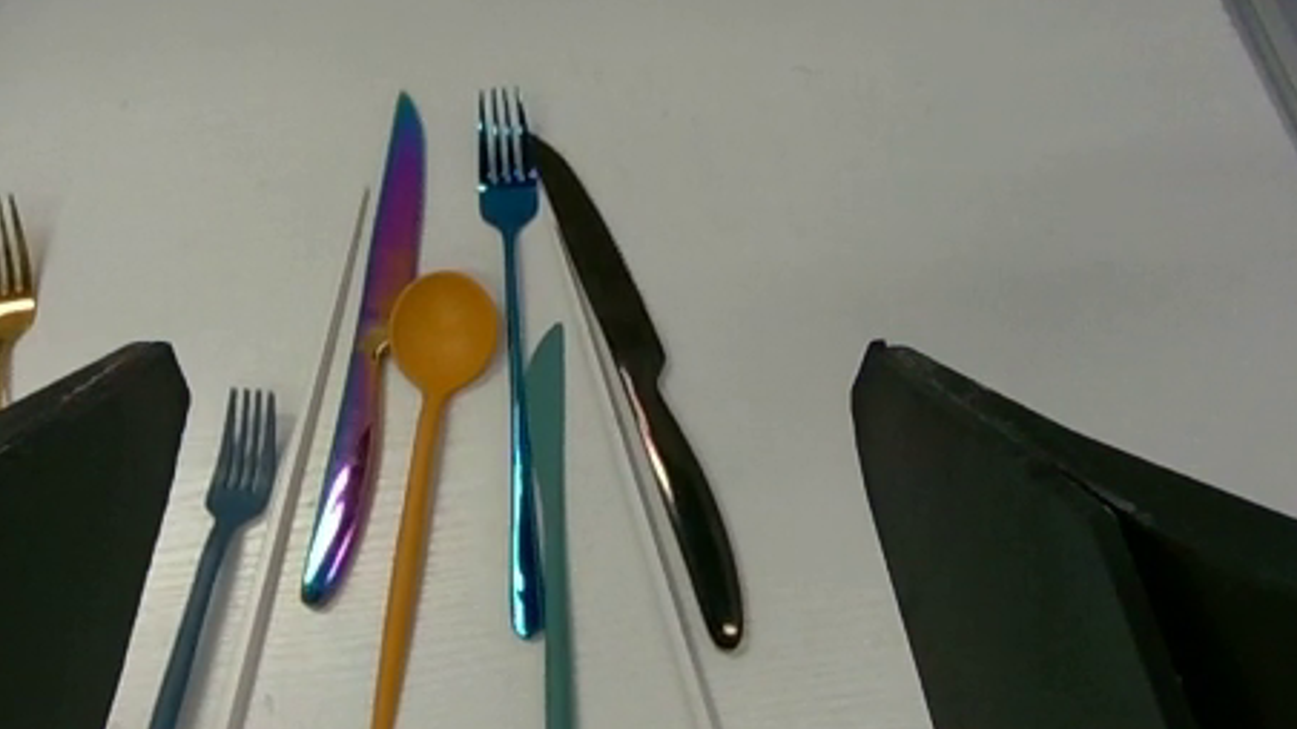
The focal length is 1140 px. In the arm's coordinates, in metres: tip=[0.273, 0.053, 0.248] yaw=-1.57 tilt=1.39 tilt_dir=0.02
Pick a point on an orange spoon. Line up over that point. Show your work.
Orange spoon: pixel (428, 446)
Going straight down, the gripper lands at: (599, 669)
Offset right in the picture ≈ -0.058 m
Offset up in the picture ≈ 0.074 m
Picture right, in the arm's axes = (cos(yaw), sin(yaw)) = (cos(-1.57), sin(-1.57)) = (0.001, -1.000)
Picture up, in the arm's axes = (-sin(yaw), cos(yaw)) = (1.000, 0.001)
Move = offset right * picture right + offset up * picture up = -0.058 * (0.001, -1.000) + 0.074 * (1.000, 0.001) = (0.074, 0.058) m
Target = tip + move = (0.273, 0.053) + (0.074, 0.058) = (0.347, 0.111) m
Distance to move = sqrt(0.074^2 + 0.058^2) = 0.094 m
Already lined up (within 0.02 m)? 0.094 >= 0.02, so no
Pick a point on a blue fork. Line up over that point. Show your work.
Blue fork: pixel (512, 360)
Going straight down, the gripper lands at: (599, 669)
Offset right in the picture ≈ -0.029 m
Offset up in the picture ≈ 0.108 m
Picture right, in the arm's axes = (cos(yaw), sin(yaw)) = (cos(-1.57), sin(-1.57)) = (0.001, -1.000)
Picture up, in the arm's axes = (-sin(yaw), cos(yaw)) = (1.000, 0.001)
Move = offset right * picture right + offset up * picture up = -0.029 * (0.001, -1.000) + 0.108 * (1.000, 0.001) = (0.108, 0.029) m
Target = tip + move = (0.273, 0.053) + (0.108, 0.029) = (0.381, 0.082) m
Distance to move = sqrt(0.108^2 + 0.029^2) = 0.112 m
Already lined up (within 0.02 m)? 0.112 >= 0.02, so no
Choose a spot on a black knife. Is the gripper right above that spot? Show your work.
Black knife: pixel (635, 388)
Going straight down, the gripper lands at: (599, 669)
Offset right in the picture ≈ 0.016 m
Offset up in the picture ≈ 0.095 m
Picture right, in the arm's axes = (cos(yaw), sin(yaw)) = (cos(-1.57), sin(-1.57)) = (0.001, -1.000)
Picture up, in the arm's axes = (-sin(yaw), cos(yaw)) = (1.000, 0.001)
Move = offset right * picture right + offset up * picture up = 0.016 * (0.001, -1.000) + 0.095 * (1.000, 0.001) = (0.095, -0.016) m
Target = tip + move = (0.273, 0.053) + (0.095, -0.016) = (0.368, 0.037) m
Distance to move = sqrt(0.095^2 + (-0.016)^2) = 0.096 m
Lined up (within 0.02 m)? 0.096 >= 0.02, so no
